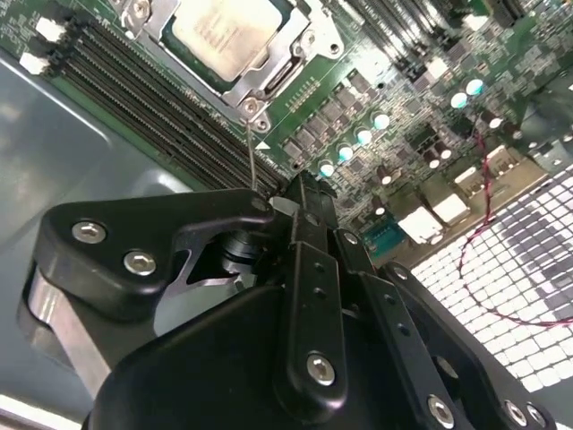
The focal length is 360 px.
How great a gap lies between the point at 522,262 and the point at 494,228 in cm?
2.7

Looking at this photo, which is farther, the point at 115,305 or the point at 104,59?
the point at 104,59

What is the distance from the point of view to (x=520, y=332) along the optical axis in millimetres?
144

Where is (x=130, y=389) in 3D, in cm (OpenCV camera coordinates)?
(-2.3, 2.6, 5.2)

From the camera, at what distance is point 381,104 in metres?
0.20

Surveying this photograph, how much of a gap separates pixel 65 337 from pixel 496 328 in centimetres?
16.1

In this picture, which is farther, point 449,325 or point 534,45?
point 534,45

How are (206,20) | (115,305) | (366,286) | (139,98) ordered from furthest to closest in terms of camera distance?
(139,98)
(206,20)
(366,286)
(115,305)

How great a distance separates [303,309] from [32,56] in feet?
0.61

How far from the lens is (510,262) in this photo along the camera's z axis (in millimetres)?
165

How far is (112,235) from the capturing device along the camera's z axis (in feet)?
0.24

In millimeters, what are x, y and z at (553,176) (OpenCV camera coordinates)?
(134, -19, 176)

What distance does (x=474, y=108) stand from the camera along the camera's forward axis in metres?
0.20

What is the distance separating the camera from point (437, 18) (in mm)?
170

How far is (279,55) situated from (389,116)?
6.9 cm

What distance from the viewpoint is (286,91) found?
0.633ft

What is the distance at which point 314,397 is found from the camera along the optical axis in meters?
0.06
